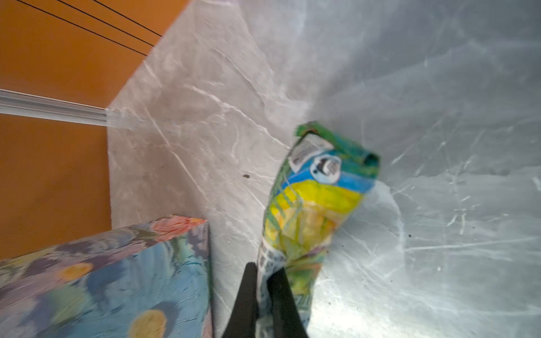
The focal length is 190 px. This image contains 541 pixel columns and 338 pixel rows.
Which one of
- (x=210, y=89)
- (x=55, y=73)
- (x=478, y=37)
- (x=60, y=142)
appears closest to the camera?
(x=478, y=37)

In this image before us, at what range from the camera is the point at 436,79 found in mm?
135

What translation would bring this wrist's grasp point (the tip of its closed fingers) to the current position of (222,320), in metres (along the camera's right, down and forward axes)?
(-0.059, 0.160, 0.179)

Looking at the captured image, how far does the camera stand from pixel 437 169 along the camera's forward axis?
5.23 inches

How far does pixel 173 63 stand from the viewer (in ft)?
1.18

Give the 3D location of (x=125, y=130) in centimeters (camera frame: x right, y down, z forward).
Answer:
(-37.2, -8.5, 51.2)

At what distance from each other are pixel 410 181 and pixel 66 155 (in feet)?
2.62

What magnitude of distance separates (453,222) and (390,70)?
11.2cm

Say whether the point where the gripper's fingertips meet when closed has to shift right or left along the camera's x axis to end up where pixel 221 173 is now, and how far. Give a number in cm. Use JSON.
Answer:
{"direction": "left", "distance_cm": 5.9}

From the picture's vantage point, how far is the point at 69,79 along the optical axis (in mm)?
468

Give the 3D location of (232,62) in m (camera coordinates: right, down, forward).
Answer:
(-0.043, -0.129, 0.260)

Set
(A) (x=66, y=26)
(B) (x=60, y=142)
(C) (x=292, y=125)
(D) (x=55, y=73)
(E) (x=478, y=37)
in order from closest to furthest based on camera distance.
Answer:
1. (E) (x=478, y=37)
2. (C) (x=292, y=125)
3. (A) (x=66, y=26)
4. (D) (x=55, y=73)
5. (B) (x=60, y=142)

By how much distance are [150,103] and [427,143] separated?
0.48 m

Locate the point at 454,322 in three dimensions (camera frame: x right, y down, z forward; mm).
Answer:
(127, 99, 127)

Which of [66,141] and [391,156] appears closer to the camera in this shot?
[391,156]

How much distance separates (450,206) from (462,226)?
13mm

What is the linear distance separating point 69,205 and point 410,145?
30.92 inches

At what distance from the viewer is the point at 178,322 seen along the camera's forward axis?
22.2cm

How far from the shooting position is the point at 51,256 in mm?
208

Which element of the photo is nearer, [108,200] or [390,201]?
[390,201]

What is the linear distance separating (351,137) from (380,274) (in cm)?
10.8

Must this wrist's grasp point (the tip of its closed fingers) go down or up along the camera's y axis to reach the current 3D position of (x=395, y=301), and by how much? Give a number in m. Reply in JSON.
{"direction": "down", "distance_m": 0.049}

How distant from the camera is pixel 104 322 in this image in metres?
0.17

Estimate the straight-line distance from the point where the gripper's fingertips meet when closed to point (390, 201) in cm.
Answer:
11.7

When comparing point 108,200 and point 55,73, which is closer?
point 55,73

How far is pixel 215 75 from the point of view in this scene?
0.28 meters

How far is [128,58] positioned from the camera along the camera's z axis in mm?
431
